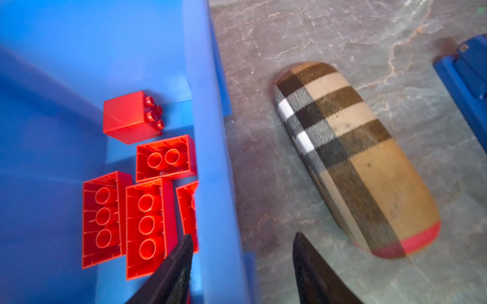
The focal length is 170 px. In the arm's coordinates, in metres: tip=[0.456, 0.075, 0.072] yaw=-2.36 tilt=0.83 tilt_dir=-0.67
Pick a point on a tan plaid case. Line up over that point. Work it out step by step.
Tan plaid case: pixel (378, 197)
Going straight down, the gripper lands at: (247, 234)
Offset right in the picture: about 0.093 m
Offset up in the picture: about 0.024 m
Picture right, in the arm's axes = (cos(yaw), sin(yaw)) = (cos(-2.36), sin(-2.36)) = (-0.710, -0.704)
Picture up, in the arm's axes = (-sin(yaw), cos(yaw)) = (0.704, -0.710)
Move = offset right * picture right + offset up * picture up = 0.093 * (-0.710, -0.704) + 0.024 * (0.704, -0.710) = (-0.049, -0.083) m
Target = tip + move = (0.456, 0.075) + (-0.049, -0.083) = (0.407, -0.008) m
Length of the move = sqrt((-0.049)^2 + (-0.083)^2) = 0.096 m
Lined up already (within 0.02 m)? 0.096 >= 0.02, so no
